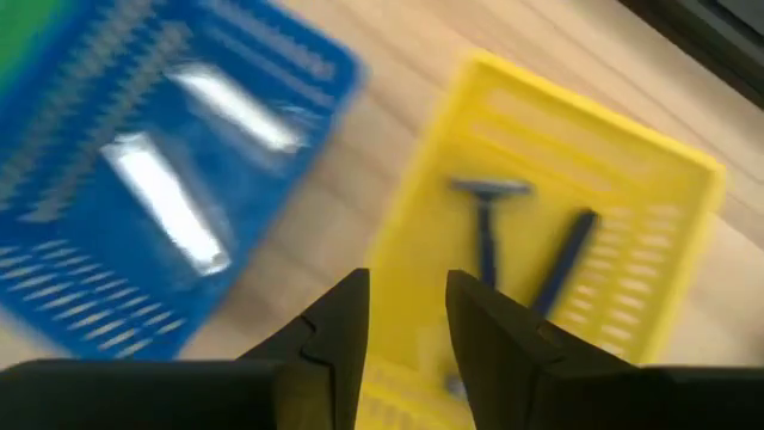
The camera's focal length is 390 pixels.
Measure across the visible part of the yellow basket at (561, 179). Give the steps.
True span ≈ 11.5 cm
Edge pixels: (385, 223), (660, 351)
Span in the image = √((660 - 385)² + (351 - 223)²) = 303 px
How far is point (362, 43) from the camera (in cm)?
20.8
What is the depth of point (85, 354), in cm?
14.3
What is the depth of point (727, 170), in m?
0.208
